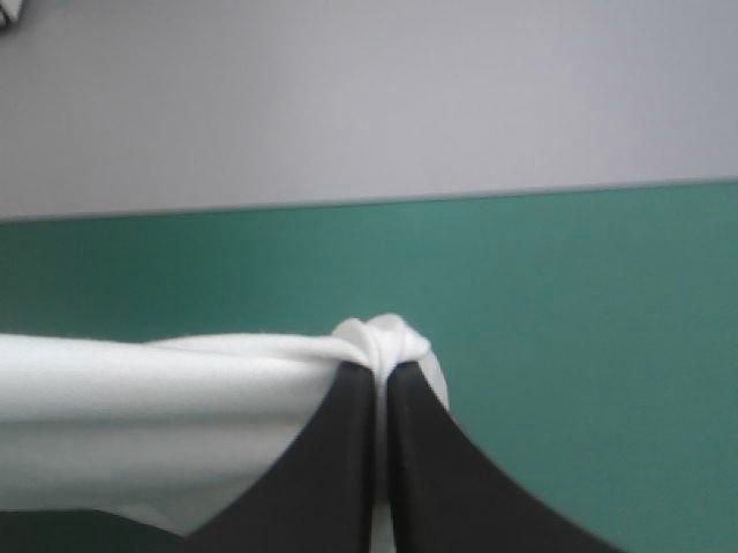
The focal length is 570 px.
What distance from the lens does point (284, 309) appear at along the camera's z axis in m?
0.385

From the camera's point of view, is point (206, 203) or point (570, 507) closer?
point (570, 507)

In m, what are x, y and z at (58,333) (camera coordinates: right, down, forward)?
(-0.204, 0.055, 0.379)

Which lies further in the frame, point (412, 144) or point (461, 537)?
point (412, 144)

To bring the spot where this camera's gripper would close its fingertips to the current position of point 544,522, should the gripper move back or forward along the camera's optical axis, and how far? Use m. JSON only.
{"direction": "back", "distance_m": 0.058}

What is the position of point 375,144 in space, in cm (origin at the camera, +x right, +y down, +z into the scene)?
(0.6, -8.6, 46.5)

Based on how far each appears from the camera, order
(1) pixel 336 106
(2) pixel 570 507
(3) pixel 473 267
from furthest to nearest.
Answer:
(1) pixel 336 106, (3) pixel 473 267, (2) pixel 570 507

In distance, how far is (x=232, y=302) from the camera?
1.275 ft

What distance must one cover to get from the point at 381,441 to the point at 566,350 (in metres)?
0.288

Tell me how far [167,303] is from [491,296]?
0.220 metres

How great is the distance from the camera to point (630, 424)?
13.39 inches

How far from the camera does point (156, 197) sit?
0.443 meters

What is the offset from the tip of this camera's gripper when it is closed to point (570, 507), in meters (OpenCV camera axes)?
(0.110, 0.110, 0.195)

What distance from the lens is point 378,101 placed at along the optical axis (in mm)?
491

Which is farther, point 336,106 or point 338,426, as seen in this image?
point 336,106

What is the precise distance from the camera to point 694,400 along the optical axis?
34.6 cm

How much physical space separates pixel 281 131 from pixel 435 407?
1.342 feet

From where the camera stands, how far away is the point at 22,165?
466mm

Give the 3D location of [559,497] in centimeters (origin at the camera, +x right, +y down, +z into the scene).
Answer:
(10.7, 13.8, 32.0)

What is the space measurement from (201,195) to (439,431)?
388 millimetres

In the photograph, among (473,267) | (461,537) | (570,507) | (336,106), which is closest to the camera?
(461,537)

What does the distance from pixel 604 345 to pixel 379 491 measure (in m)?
0.296

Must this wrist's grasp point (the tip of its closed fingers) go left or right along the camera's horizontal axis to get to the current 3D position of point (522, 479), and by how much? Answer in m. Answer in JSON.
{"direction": "right", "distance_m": 0.087}

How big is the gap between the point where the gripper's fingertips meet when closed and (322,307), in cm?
26.5

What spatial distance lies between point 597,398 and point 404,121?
26.1 cm

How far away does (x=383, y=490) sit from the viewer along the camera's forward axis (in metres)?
0.110

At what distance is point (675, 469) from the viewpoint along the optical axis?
326 millimetres
